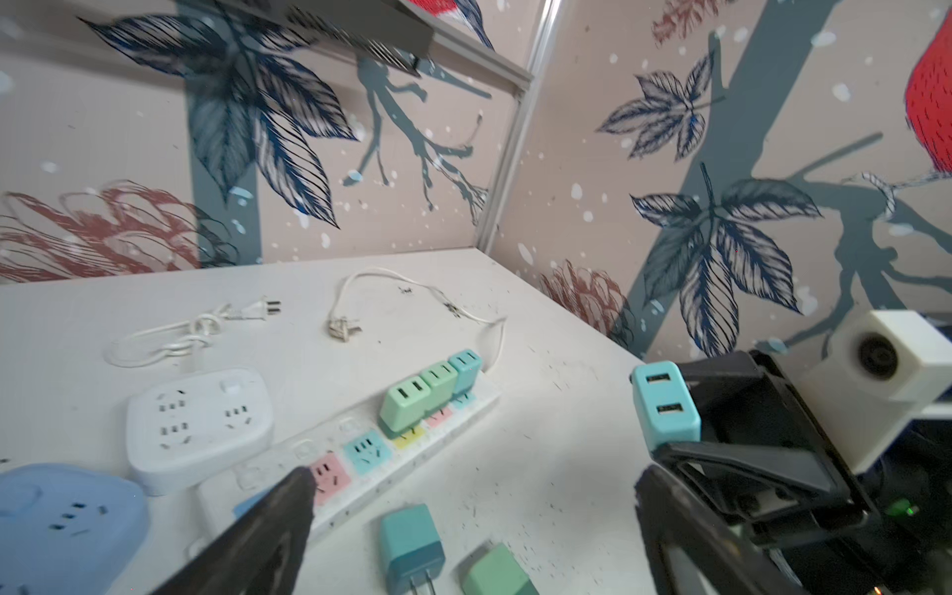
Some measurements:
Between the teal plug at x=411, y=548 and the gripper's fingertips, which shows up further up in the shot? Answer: the gripper's fingertips
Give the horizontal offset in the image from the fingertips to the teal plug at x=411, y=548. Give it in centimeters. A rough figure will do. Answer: left by 5
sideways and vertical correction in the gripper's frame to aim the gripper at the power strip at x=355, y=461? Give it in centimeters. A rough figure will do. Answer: left by 10 and down by 17
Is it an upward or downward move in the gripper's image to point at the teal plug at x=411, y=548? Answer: down
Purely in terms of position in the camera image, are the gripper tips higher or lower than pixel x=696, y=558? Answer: higher
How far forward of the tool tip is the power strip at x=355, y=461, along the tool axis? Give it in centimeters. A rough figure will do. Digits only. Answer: 14
